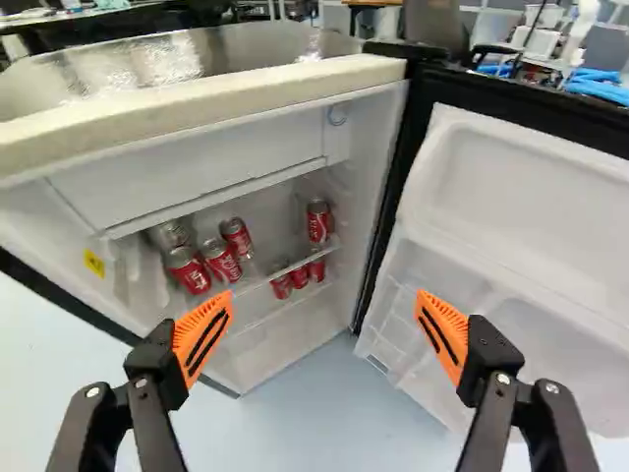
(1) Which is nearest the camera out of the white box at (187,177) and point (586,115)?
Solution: point (586,115)
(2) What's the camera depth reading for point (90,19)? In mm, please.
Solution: ~984 mm
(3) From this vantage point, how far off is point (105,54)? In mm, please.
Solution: ~263 mm
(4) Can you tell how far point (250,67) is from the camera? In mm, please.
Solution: ~239 mm
